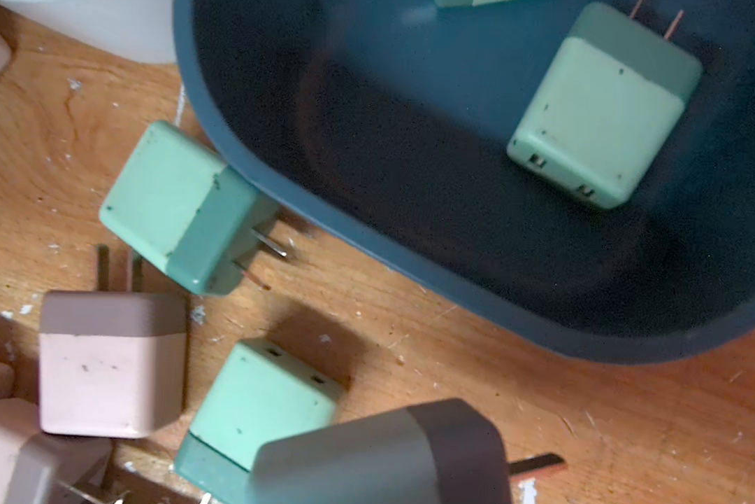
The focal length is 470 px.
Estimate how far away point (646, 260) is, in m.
0.161
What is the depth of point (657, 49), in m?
0.140
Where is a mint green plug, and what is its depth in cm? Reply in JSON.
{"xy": [618, 85], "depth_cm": 14.1}
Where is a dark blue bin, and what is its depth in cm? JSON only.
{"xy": [357, 94], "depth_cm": 17.6}
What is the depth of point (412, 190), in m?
0.173
